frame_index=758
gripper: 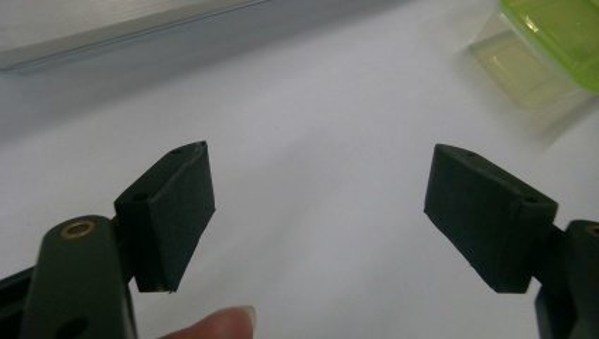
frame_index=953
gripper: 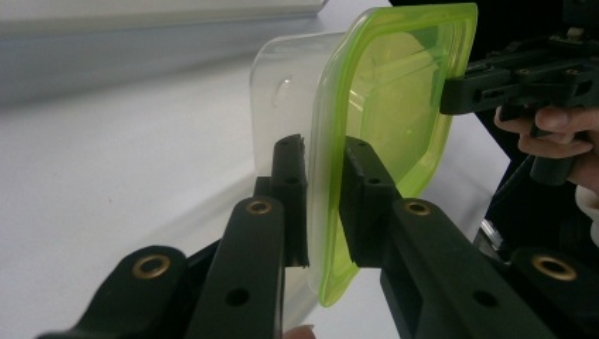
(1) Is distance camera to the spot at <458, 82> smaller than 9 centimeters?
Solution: no
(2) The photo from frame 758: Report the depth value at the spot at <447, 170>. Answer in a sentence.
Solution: The distance from the camera to the spot at <447, 170> is 9.6 centimeters.
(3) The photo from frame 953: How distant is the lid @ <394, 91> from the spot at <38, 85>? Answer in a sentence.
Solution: Measured in 3D, the distance from the spot at <38, 85> to the lid @ <394, 91> is 19.6 centimeters.
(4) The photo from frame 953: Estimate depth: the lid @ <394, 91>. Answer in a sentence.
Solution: The estimated depth of the lid @ <394, 91> from the camera is 17.9 centimeters.
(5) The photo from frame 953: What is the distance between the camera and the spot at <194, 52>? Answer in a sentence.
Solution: The photo places the spot at <194, 52> at a depth of 23.0 centimeters.
